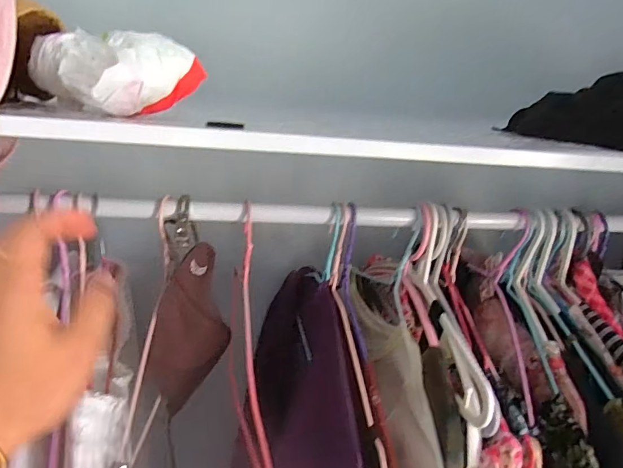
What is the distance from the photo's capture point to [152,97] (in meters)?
0.363

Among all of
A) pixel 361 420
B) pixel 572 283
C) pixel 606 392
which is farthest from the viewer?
pixel 572 283

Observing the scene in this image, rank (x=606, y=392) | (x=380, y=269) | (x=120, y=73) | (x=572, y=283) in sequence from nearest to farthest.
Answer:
(x=120, y=73)
(x=606, y=392)
(x=572, y=283)
(x=380, y=269)

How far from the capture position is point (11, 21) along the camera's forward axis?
12.78 inches

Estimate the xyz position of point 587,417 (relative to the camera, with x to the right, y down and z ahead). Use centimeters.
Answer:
(27.9, 18.6, 44.8)

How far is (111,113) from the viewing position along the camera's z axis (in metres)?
0.358

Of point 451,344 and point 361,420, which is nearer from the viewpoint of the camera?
point 361,420

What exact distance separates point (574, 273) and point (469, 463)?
0.275 m

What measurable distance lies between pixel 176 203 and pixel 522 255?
16.42 inches

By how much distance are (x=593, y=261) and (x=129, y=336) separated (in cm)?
56.9

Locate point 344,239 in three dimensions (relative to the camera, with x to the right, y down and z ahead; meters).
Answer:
(0.037, 0.007, 0.496)

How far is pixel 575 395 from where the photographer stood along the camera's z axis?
460 millimetres

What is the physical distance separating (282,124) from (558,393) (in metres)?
1.255

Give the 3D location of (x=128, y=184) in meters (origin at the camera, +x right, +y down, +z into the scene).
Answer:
(-0.271, -0.073, 0.655)

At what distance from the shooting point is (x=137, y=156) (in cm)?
64.1

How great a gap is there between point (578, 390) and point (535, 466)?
0.353 ft

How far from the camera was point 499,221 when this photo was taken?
1.788 feet

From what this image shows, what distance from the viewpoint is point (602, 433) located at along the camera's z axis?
0.435 meters

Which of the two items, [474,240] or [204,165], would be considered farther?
[474,240]

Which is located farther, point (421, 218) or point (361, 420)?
point (421, 218)

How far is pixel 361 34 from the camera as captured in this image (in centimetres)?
134.2

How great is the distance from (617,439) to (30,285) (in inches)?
20.10

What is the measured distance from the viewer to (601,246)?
0.543 m
